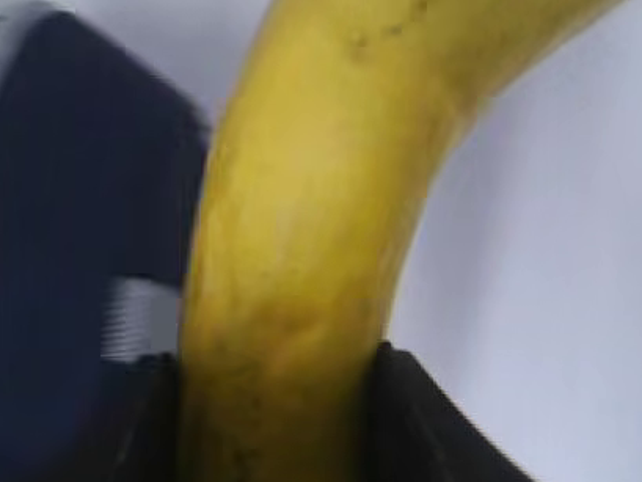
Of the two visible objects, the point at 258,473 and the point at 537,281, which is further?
the point at 537,281

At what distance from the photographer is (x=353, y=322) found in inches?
4.03

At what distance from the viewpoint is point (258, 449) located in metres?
0.10

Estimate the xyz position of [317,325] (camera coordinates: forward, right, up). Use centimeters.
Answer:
(10.0, 0.0, -1.1)

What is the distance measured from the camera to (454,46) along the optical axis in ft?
0.32

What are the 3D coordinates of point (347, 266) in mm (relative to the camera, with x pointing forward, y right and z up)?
(100, 3, -3)

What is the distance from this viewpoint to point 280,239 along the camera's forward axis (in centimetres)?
9.8

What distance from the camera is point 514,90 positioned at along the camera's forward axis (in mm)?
328

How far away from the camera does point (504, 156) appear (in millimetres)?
325

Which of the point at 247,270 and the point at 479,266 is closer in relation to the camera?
the point at 247,270

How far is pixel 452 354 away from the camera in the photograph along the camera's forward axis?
1.057 ft

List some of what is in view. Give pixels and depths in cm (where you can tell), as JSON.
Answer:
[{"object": "banana", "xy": [299, 179], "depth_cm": 9.8}, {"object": "bag", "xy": [57, 179]}]

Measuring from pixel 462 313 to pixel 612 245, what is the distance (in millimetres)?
65

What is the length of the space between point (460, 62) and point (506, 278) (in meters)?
0.23

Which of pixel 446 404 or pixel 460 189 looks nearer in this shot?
pixel 446 404

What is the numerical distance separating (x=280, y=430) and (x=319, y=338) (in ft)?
0.04

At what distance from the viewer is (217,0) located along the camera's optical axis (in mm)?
351

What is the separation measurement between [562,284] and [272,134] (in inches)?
9.60
